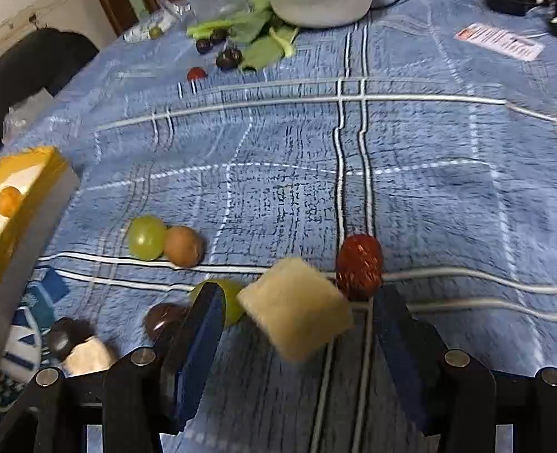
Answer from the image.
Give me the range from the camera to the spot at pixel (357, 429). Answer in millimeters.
113mm
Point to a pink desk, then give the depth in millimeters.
not in this picture
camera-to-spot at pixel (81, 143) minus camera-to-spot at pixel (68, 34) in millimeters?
-715mm
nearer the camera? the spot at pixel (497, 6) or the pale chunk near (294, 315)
the pale chunk near (294, 315)
